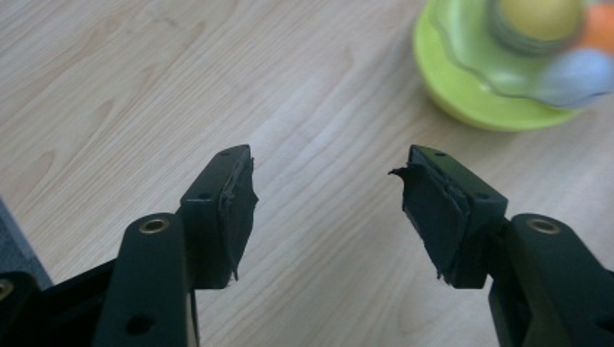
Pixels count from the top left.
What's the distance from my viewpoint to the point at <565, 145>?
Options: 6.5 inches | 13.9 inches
6.5 inches

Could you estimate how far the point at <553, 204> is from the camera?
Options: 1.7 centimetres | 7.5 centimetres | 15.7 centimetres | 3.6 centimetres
15.7 centimetres

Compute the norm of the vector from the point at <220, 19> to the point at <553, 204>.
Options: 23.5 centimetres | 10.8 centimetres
23.5 centimetres

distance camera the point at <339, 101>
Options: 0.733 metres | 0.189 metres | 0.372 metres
0.189 metres

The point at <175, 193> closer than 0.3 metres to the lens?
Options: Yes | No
Yes

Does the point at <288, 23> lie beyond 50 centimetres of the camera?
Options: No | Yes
No

